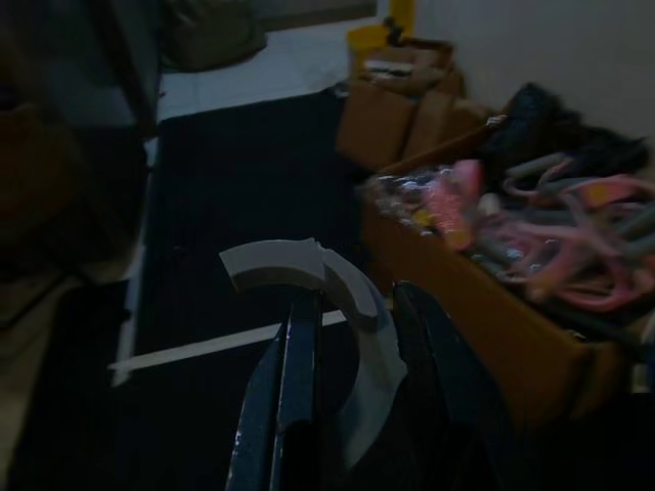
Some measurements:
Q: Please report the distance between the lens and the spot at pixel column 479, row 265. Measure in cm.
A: approx. 70.2 cm
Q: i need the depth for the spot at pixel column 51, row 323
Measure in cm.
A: approx. 107.9 cm
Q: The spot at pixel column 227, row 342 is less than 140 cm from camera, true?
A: yes
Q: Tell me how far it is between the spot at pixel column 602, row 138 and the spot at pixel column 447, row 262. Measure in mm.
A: approx. 430 mm
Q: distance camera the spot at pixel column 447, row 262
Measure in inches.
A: approx. 28.4 in
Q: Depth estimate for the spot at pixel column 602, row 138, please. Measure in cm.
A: approx. 82.6 cm
